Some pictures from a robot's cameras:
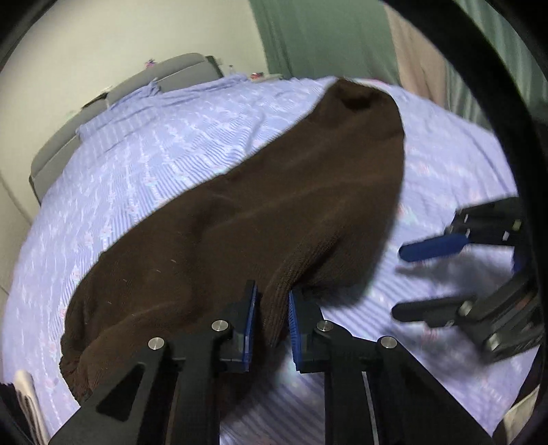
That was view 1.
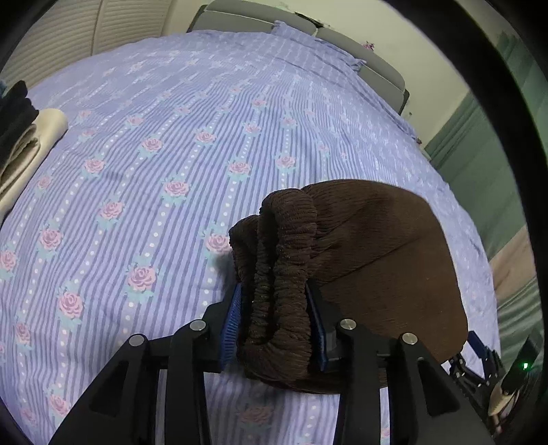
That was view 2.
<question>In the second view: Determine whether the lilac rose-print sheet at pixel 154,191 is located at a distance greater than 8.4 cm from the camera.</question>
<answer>Yes.</answer>
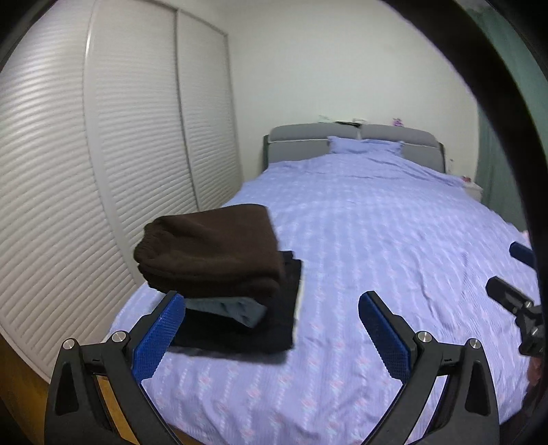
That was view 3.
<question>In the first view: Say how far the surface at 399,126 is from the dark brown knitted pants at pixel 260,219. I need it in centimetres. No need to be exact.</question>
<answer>26 cm.</answer>
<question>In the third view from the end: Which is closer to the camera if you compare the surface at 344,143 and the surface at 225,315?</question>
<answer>The surface at 225,315.</answer>
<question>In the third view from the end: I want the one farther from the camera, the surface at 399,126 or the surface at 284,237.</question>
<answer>The surface at 399,126.</answer>
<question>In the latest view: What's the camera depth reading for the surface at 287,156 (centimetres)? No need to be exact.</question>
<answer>199 cm.</answer>
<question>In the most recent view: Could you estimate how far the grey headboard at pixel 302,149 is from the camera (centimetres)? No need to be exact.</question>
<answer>193 cm.</answer>
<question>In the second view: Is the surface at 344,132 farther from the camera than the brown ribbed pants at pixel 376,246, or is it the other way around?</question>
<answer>The surface at 344,132.</answer>
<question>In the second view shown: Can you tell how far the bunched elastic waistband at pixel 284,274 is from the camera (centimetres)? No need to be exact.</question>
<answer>9 cm.</answer>
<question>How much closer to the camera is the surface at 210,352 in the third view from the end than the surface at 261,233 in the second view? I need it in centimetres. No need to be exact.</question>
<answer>4 cm.</answer>
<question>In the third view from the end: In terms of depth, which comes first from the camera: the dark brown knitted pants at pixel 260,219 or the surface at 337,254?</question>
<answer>The surface at 337,254.</answer>
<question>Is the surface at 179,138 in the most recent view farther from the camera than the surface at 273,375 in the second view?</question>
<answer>Yes.</answer>
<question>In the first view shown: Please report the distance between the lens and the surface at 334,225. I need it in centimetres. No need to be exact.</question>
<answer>14 cm.</answer>
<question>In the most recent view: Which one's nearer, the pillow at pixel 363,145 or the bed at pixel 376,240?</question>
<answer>The bed.</answer>
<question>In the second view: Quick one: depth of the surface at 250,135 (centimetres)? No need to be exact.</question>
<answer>23 cm.</answer>
